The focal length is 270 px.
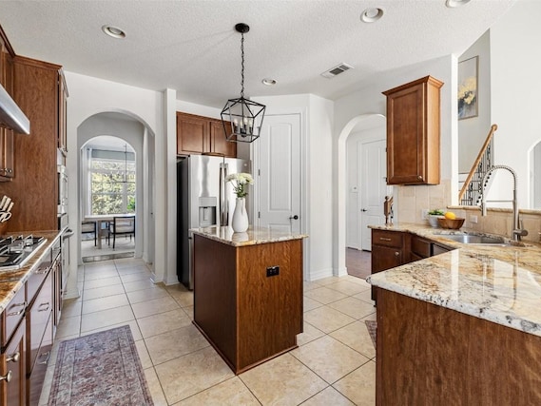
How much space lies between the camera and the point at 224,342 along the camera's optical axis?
209 centimetres

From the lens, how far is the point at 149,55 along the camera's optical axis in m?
2.95

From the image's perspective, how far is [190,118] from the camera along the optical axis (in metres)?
4.19

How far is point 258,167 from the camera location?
412cm

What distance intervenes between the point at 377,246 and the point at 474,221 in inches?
36.5

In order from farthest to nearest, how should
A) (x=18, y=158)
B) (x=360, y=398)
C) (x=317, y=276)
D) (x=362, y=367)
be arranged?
(x=317, y=276)
(x=18, y=158)
(x=362, y=367)
(x=360, y=398)

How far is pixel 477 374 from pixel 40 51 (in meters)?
4.18

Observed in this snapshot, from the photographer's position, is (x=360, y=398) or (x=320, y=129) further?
(x=320, y=129)

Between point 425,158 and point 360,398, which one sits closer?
point 360,398

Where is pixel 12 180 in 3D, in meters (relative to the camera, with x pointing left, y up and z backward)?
(2.29, 0.20, -2.50)

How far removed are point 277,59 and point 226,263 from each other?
2.28 m

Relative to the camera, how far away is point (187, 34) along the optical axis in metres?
2.56

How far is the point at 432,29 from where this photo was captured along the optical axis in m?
2.44

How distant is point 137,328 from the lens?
260 centimetres

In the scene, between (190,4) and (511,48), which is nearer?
(190,4)

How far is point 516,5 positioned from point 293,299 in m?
5.94

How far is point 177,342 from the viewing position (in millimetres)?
2343

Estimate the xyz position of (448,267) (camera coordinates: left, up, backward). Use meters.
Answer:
(-0.77, -0.28, -1.15)

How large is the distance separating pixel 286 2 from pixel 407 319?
232 centimetres

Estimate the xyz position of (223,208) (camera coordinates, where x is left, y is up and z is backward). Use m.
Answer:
(0.66, -0.08, -3.89)

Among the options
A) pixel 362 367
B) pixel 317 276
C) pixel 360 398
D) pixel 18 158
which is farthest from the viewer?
pixel 317 276

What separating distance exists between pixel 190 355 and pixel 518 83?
5.77 metres

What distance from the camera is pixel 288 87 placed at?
149 inches
